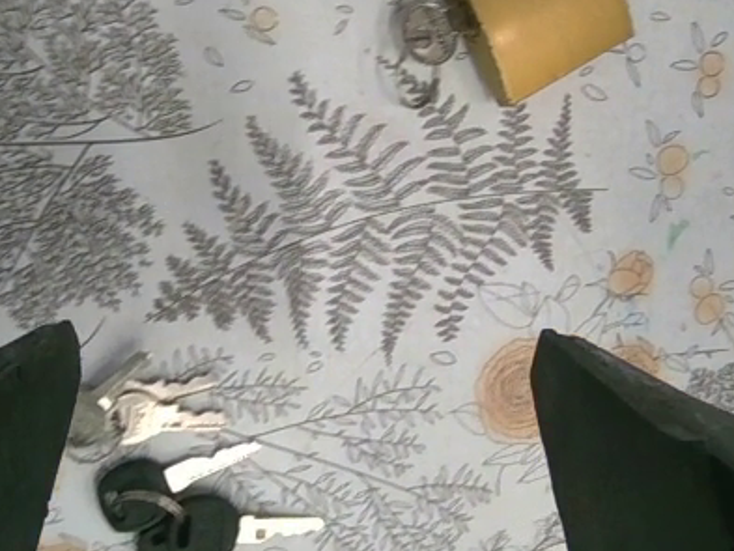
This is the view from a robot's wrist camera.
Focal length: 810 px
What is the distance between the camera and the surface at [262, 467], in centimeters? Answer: 27.4 centimeters
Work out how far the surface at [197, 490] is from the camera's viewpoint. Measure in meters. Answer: 0.268 meters
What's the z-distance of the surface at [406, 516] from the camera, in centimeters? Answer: 29.4 centimeters
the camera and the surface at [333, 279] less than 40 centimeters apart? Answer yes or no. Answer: yes
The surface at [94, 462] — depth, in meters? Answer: 0.255 meters
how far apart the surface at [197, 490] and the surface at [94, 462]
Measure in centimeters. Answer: 3.5 centimeters
